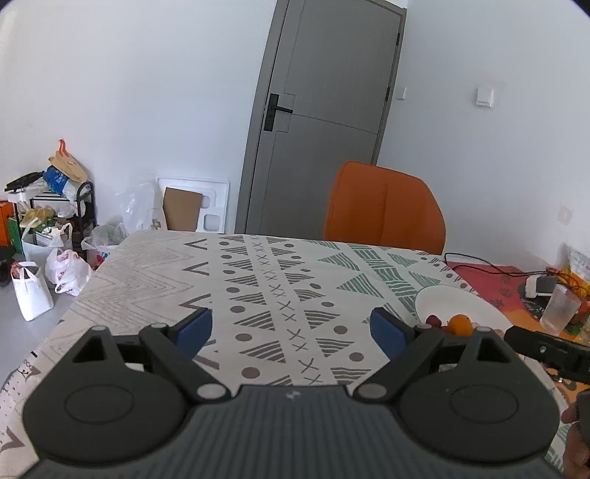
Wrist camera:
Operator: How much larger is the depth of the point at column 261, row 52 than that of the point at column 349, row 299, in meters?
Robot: Around 0.94 metres.
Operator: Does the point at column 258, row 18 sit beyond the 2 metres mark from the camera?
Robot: No.
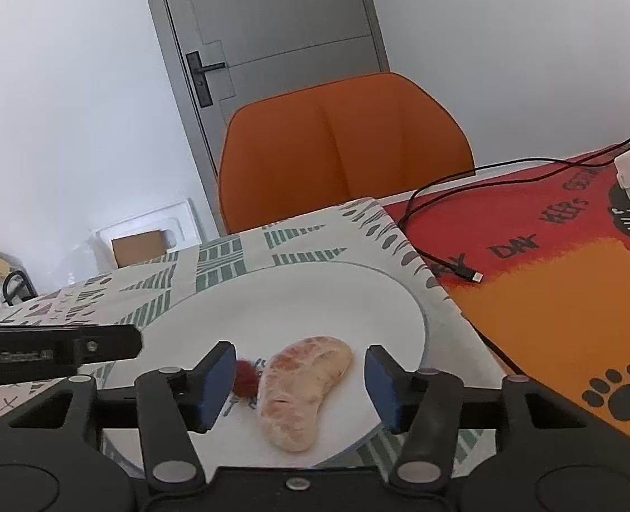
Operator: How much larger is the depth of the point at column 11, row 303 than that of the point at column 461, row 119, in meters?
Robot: Around 0.32 metres.
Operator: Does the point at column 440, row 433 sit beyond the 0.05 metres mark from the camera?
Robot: Yes.
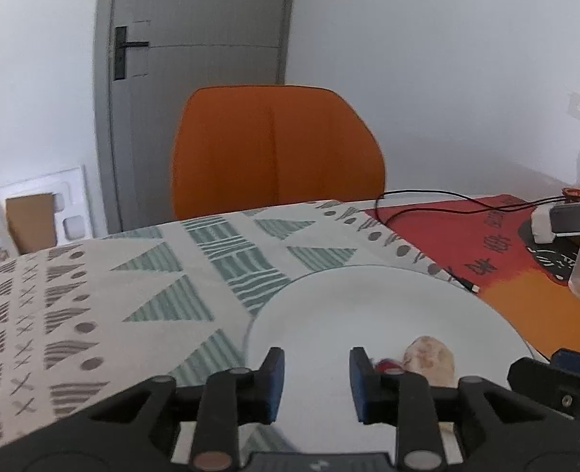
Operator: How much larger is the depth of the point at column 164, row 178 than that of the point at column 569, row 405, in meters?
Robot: Around 1.49 metres.
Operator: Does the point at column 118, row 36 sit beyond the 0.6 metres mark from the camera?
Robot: Yes.
